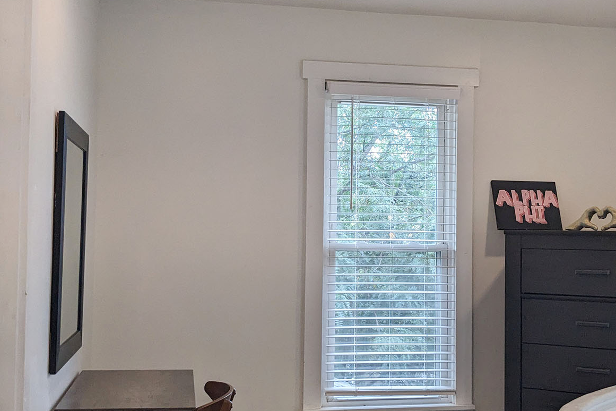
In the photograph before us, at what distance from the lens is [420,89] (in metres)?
3.97

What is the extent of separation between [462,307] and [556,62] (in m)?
1.44

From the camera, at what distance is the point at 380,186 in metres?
3.93

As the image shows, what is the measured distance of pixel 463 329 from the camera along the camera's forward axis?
393 centimetres

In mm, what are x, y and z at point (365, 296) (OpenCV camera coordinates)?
(297, 468, 3909)

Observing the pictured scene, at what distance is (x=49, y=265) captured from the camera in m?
2.49

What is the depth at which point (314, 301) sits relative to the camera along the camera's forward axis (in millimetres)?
3857

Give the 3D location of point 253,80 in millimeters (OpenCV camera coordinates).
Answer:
(-268, -628, 3900)

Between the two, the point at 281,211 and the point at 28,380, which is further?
the point at 281,211

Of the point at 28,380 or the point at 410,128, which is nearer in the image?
the point at 28,380

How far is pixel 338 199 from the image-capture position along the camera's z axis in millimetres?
3911

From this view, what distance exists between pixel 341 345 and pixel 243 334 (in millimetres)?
495

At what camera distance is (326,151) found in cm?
391

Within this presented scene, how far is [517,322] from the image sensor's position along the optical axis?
361 cm

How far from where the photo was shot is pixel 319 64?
154 inches

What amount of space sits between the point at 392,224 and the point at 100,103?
1558 mm

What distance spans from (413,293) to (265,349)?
31.9 inches

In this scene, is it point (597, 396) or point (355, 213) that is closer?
point (597, 396)

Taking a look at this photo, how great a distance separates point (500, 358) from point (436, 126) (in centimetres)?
128

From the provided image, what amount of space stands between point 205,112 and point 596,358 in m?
2.23

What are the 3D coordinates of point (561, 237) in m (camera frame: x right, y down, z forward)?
(1.20, 0.15, 3.52)
